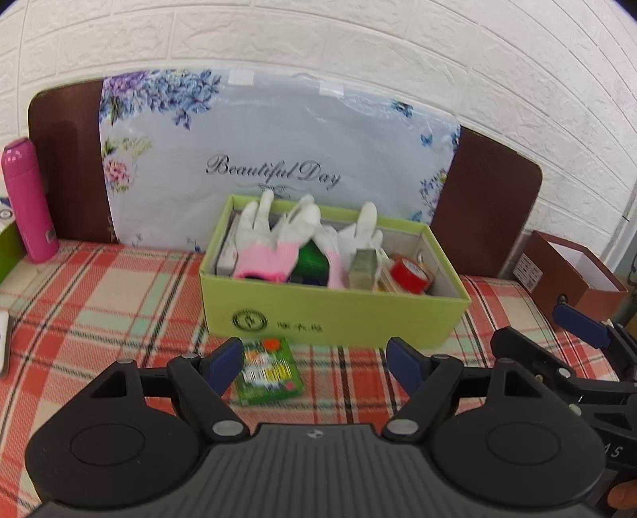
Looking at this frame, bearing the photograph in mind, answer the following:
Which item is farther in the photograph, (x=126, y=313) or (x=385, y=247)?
(x=385, y=247)

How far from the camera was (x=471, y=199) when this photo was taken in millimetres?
406

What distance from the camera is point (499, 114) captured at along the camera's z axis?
0.34 m

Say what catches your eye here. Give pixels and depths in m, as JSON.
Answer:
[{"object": "flowered bag", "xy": [278, 159], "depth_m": 0.346}, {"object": "green box", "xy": [330, 311], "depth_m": 0.279}, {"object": "plaid-clothed desk", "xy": [99, 302], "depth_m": 0.290}]

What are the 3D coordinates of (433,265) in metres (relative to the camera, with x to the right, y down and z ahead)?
(0.156, -0.005, 0.369)

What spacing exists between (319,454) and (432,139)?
39.3 cm

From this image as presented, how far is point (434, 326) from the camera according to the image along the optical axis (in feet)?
1.00

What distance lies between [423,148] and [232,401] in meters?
0.37

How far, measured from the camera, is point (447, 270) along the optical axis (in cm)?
33.3

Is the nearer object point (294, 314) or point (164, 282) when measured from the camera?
point (294, 314)

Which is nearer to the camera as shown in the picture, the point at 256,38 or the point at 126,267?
the point at 256,38

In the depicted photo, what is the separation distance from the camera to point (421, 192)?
0.39 metres

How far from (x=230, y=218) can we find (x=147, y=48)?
0.26 meters

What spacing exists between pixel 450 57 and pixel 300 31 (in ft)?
0.66

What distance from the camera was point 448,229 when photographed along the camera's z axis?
0.44 meters

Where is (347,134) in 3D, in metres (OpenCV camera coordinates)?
(0.040, -0.166, 0.334)

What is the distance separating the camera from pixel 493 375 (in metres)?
0.08

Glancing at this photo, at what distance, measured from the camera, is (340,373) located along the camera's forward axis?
29.4 centimetres
